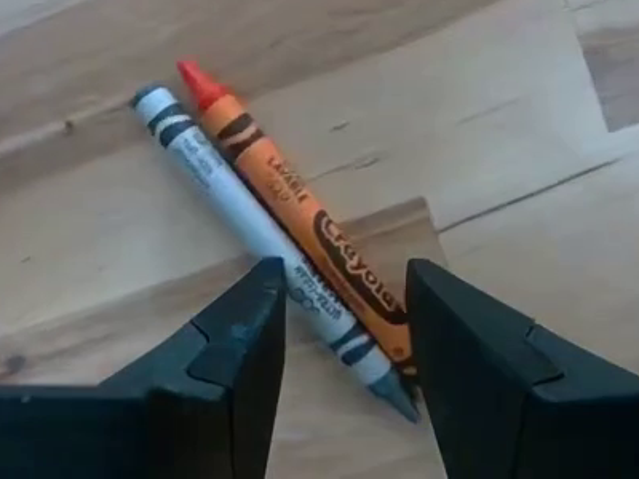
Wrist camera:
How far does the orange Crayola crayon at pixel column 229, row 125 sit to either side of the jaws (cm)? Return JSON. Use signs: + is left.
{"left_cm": 2.6}
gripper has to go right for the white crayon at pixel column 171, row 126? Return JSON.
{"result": false}
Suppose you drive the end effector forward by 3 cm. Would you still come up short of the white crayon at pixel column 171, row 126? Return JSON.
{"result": false}
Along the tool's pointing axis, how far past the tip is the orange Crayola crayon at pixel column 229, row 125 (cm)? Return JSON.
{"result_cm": 1.1}
